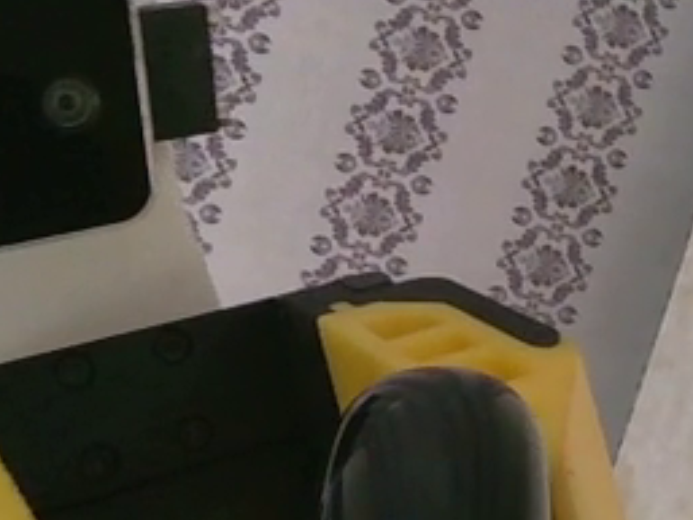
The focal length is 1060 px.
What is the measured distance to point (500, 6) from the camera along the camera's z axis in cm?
73.9

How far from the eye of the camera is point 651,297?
2.555 ft

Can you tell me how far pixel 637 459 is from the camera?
690 mm

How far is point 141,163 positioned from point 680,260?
670 millimetres

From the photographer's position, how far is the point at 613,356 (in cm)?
78.2

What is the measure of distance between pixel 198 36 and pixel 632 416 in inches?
23.47

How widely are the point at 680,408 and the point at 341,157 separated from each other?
0.282 m

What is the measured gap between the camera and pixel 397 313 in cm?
16.0

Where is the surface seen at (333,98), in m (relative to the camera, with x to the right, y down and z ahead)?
(-0.008, -0.111, 0.733)

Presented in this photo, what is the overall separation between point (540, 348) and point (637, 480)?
579 mm

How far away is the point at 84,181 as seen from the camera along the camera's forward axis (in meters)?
0.168

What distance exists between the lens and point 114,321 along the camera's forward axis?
0.615ft

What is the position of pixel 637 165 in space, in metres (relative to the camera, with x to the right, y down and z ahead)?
(0.213, -0.069, 0.765)

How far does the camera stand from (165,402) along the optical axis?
0.573 ft

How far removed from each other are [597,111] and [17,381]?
25.39 inches

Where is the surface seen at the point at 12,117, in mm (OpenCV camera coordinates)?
(-49, -21, 161)

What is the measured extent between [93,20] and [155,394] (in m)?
0.060

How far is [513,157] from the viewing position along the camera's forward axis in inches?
29.69
